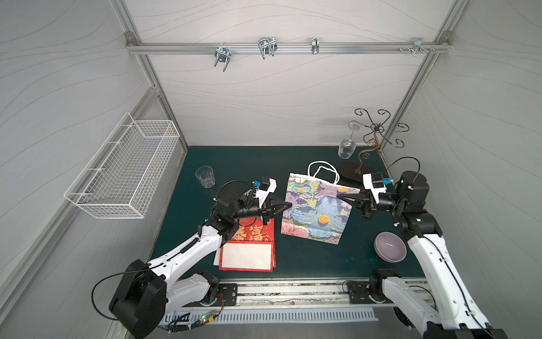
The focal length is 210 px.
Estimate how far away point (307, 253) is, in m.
0.85
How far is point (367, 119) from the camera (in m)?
0.91
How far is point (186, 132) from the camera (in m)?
1.18
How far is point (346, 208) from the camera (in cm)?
64.7
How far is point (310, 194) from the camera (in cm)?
64.6
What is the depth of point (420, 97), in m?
0.96
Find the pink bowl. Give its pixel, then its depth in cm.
(389, 247), 84.6 cm
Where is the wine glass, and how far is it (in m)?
(346, 147), 0.948 m
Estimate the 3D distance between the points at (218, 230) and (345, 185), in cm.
38.1
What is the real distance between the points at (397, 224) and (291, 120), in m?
0.77
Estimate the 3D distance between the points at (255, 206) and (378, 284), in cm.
46.8
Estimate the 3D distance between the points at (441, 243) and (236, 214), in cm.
52.9
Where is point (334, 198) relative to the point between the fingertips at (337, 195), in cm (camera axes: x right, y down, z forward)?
-0.3, 1.2, 1.7
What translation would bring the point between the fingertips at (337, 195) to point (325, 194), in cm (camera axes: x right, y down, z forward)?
-3.2, 0.0, 1.1
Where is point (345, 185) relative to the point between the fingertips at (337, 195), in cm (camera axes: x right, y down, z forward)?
1.3, -3.3, -3.4
